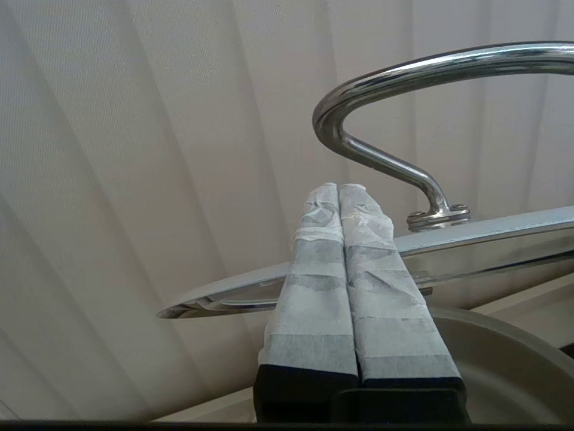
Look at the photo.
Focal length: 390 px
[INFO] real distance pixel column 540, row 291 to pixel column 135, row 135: 20 inches
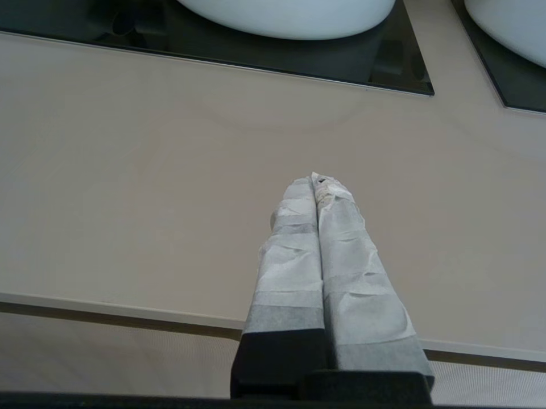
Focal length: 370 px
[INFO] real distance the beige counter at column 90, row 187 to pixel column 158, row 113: 4 inches
